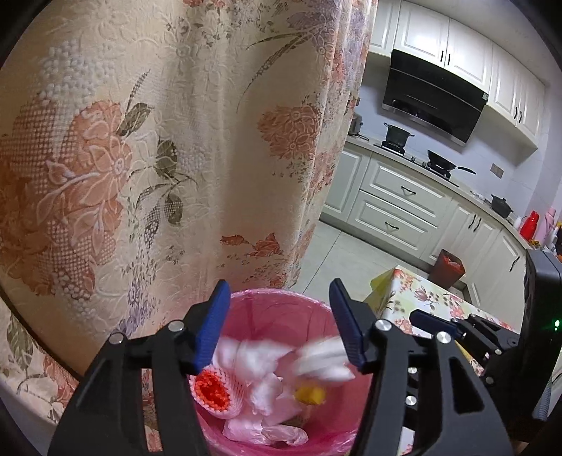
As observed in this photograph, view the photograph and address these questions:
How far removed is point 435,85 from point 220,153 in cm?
199.1

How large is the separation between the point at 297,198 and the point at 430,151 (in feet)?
5.86

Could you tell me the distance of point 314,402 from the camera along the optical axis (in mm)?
237

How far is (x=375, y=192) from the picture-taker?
1.56 metres

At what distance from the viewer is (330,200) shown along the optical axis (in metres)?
1.78

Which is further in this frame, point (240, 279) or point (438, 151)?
point (438, 151)

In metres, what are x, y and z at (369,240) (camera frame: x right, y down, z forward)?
(0.770, 0.081, 1.757)

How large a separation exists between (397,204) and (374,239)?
37.2 cm

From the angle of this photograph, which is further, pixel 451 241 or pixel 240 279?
pixel 451 241

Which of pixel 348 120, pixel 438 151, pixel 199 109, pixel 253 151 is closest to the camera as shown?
pixel 199 109

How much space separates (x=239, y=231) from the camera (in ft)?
0.86

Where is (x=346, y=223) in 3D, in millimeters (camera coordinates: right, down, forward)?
(572, -66, 1792)

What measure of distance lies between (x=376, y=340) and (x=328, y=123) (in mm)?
363

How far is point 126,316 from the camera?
0.342 ft

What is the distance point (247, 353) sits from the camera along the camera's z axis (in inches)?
11.59

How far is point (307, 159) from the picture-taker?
0.24m

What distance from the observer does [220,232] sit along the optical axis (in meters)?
0.24
